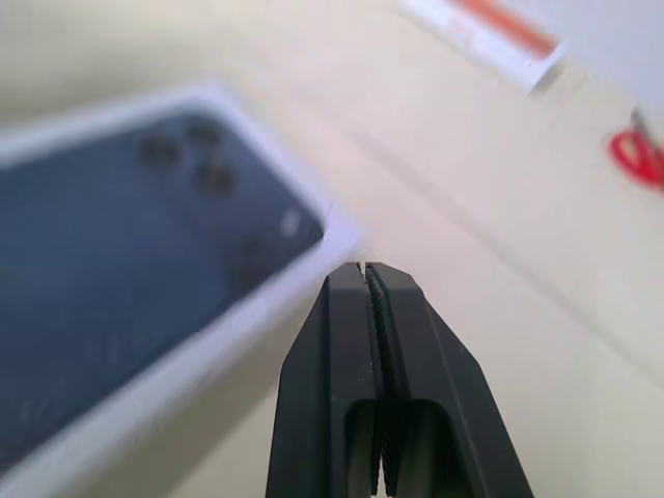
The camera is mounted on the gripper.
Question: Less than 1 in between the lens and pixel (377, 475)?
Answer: No

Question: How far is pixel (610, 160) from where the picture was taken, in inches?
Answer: Somewhere near 14.0 in.

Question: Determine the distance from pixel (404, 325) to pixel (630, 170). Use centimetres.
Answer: Roughly 38.9 cm.

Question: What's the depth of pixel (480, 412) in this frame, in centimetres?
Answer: Around 5.9 cm.

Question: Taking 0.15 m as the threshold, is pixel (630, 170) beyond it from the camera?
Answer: Yes

